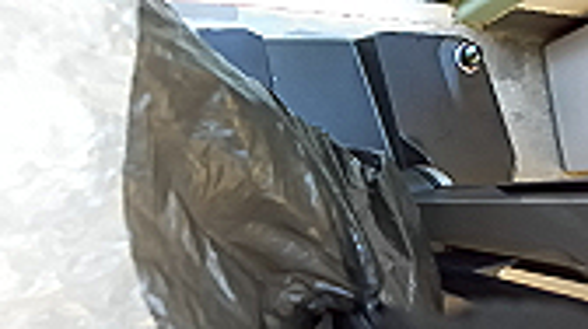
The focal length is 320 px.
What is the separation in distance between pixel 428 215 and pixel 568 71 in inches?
44.42

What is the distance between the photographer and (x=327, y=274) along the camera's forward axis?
12.1 cm

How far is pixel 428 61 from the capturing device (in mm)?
553

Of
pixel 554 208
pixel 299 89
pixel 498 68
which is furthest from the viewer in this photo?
pixel 498 68

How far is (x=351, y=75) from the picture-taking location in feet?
1.80

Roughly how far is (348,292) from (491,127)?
22.34 inches

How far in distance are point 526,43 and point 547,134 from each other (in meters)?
0.30

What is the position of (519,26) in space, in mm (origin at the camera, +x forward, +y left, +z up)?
(959, -683, 419)

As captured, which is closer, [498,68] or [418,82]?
[418,82]

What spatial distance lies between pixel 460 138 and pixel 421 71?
13.1 cm

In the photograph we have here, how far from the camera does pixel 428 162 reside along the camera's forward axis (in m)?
0.51

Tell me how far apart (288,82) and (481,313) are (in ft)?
1.52

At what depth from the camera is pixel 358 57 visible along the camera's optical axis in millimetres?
562

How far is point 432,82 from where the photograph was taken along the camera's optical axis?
54.6 centimetres

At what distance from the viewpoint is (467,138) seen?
54.5cm

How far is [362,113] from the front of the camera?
0.53m

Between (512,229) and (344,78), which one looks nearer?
(512,229)

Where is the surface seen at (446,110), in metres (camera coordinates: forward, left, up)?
(0.543, -0.261, 0.093)

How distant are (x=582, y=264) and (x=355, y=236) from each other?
0.453 feet

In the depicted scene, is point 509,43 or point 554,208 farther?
point 509,43

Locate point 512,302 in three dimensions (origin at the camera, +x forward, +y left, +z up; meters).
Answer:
(0.200, -0.138, -0.087)

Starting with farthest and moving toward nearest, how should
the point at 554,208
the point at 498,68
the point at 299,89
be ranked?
the point at 498,68, the point at 299,89, the point at 554,208

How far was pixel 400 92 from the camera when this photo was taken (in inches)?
20.61
